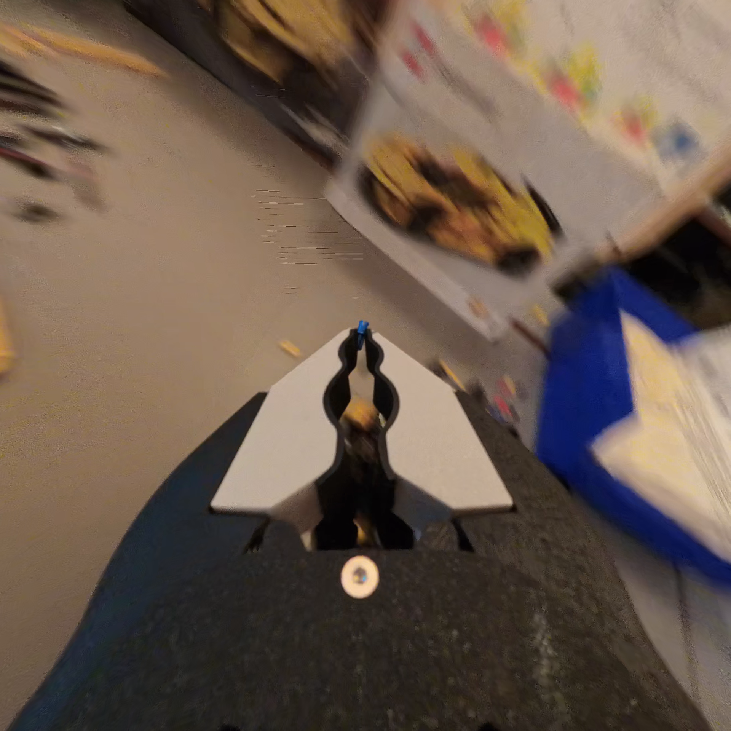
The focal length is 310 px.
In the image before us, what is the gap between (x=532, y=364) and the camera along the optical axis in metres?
0.388

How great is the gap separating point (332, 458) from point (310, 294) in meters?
0.242

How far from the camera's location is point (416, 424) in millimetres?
84

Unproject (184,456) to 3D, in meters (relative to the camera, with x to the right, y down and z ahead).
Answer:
(-0.108, 0.054, 0.183)

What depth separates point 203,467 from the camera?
72mm

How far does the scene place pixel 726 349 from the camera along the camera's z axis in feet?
1.206

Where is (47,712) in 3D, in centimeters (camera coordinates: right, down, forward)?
(-4.1, 4.5, 4.0)

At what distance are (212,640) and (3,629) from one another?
16.6cm

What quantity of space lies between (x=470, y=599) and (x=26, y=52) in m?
0.551

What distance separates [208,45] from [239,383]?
0.489 meters

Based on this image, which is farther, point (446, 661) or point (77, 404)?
point (77, 404)

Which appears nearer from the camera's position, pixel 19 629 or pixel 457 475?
pixel 457 475

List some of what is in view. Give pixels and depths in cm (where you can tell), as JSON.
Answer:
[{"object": "small blue peg", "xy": [362, 328]}, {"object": "picture box", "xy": [447, 213], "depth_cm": 32.8}]

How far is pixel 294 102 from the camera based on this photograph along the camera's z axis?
16.09 inches

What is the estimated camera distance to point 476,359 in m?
0.347

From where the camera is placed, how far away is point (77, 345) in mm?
190

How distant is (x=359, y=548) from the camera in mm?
183

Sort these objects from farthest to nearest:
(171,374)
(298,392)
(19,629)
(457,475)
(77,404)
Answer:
1. (171,374)
2. (77,404)
3. (19,629)
4. (298,392)
5. (457,475)
